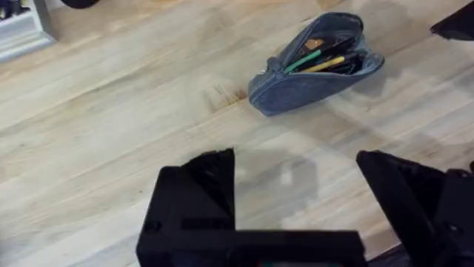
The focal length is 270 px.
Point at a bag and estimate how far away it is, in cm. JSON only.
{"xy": [297, 88], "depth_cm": 44.1}
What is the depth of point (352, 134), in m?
0.50
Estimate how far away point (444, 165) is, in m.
0.50
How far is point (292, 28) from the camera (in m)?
0.53
